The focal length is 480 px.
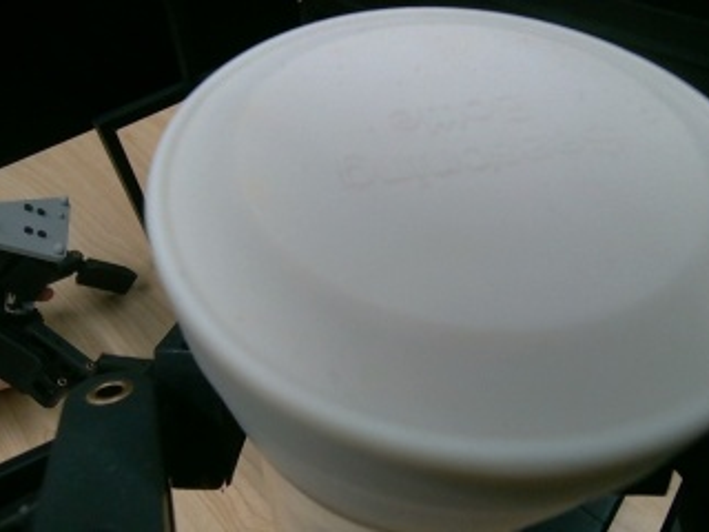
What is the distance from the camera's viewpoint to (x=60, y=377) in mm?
276

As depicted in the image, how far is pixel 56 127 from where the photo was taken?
1.30 m

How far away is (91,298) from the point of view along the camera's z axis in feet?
1.27

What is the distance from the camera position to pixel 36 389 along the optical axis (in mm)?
273

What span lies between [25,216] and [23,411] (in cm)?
13.6

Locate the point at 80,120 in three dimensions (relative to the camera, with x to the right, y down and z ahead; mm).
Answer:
(-757, -402, 1334)

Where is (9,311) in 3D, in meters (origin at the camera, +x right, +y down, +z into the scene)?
(-0.198, 0.026, 0.277)

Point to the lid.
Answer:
(479, 253)

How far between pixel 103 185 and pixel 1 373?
0.845 feet

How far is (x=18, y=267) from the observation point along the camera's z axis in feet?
0.89

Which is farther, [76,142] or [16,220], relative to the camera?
[76,142]

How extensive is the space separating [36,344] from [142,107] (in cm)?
17.0

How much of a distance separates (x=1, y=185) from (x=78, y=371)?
1.013ft

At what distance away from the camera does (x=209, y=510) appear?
289 millimetres

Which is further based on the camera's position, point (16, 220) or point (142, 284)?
point (142, 284)

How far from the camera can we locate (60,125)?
130.7 centimetres

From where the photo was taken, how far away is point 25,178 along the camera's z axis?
1.607ft
